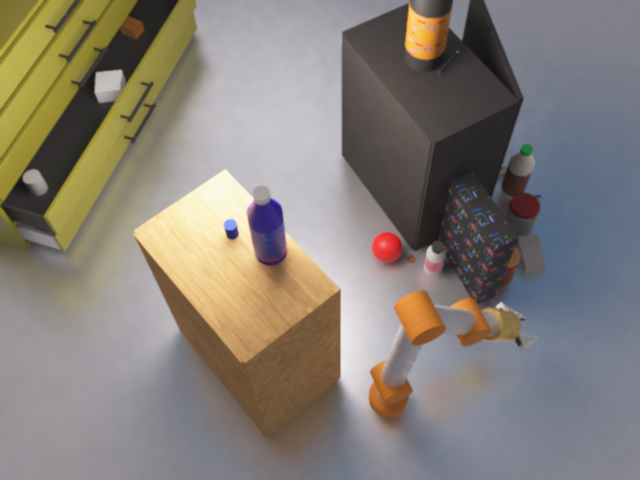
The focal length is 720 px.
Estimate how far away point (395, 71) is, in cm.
161.0
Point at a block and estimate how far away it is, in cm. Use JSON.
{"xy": [531, 254], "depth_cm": 185.2}
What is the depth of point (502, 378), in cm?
172.0
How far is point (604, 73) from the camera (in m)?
2.202
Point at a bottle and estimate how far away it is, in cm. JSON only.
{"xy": [435, 258], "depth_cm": 179.7}
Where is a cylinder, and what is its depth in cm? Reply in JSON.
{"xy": [231, 229], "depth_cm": 135.3}
